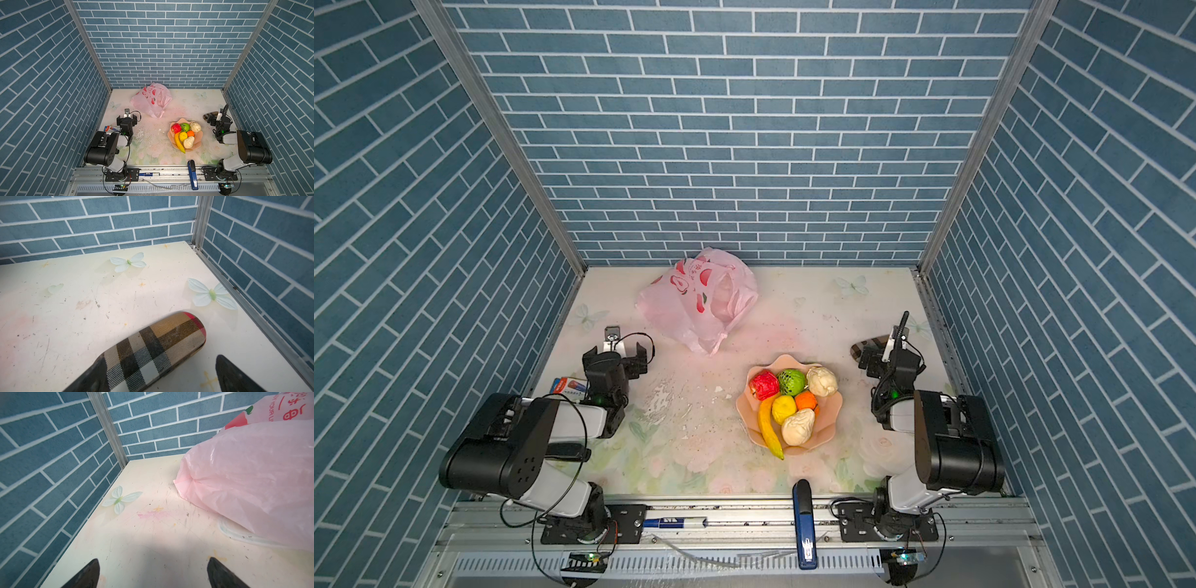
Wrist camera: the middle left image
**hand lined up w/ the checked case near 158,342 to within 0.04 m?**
yes

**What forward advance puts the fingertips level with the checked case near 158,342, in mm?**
41 mm forward.

